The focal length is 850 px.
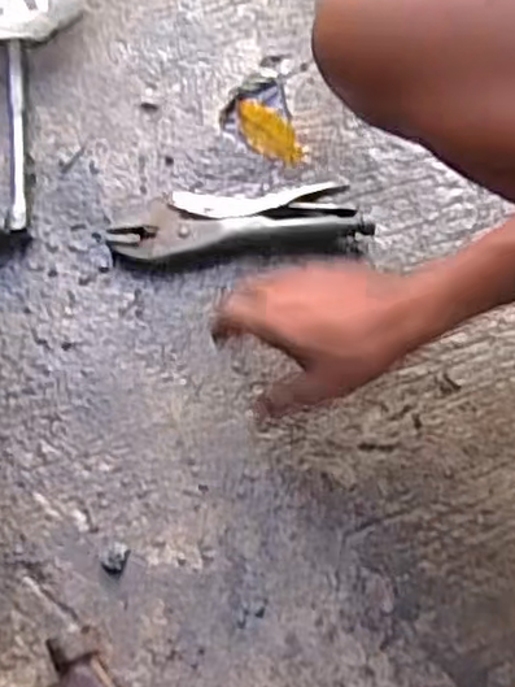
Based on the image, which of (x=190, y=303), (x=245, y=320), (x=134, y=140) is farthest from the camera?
(x=134, y=140)

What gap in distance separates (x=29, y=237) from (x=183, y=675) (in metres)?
0.365

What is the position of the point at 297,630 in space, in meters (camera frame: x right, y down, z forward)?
(0.026, 0.187, 0.546)

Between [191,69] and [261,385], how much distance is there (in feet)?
1.054

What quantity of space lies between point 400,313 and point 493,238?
0.065 metres

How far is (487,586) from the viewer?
56.3cm

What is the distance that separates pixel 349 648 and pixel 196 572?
0.368ft

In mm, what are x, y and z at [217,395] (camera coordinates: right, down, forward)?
(-30, 39, 626)

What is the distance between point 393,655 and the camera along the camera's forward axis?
21.13 inches

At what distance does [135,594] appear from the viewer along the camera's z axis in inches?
22.00

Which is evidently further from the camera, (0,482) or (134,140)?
(134,140)

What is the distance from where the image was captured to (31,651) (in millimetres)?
545

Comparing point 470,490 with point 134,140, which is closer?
point 470,490

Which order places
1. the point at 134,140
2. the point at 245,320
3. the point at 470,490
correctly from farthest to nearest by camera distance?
the point at 134,140, the point at 470,490, the point at 245,320

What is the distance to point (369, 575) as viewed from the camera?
1.841 ft

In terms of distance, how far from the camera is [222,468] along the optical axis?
23.68 inches

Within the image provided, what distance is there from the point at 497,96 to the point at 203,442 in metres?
0.306

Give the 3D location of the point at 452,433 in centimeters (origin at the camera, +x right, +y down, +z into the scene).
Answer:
(14.4, 6.6, 62.1)

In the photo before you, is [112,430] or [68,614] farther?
[112,430]

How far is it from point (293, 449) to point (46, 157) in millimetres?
338

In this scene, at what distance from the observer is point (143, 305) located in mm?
664

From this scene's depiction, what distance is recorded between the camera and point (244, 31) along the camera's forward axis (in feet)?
2.601

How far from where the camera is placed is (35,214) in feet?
2.314
